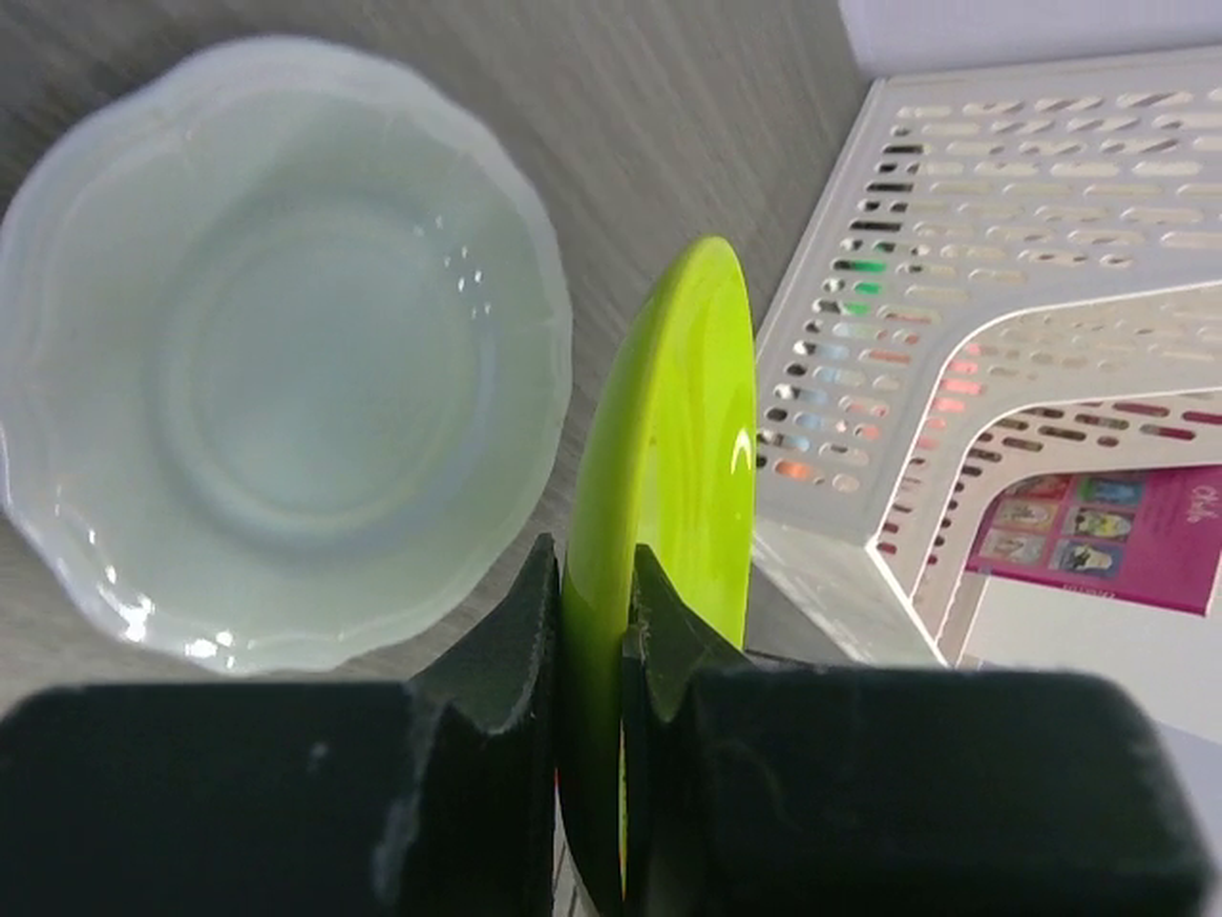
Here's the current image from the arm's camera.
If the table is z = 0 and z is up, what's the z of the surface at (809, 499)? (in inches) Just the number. 2.2
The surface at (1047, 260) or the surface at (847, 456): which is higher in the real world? surface at (1047, 260)
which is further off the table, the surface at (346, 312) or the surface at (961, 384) surface at (961, 384)
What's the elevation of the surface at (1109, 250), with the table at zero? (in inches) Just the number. 5.3
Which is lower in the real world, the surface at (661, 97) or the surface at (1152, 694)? surface at (661, 97)
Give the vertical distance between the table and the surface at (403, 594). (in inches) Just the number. 0.6
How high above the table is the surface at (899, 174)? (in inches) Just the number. 1.4
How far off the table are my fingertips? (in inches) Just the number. 3.7
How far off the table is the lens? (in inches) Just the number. 7.2
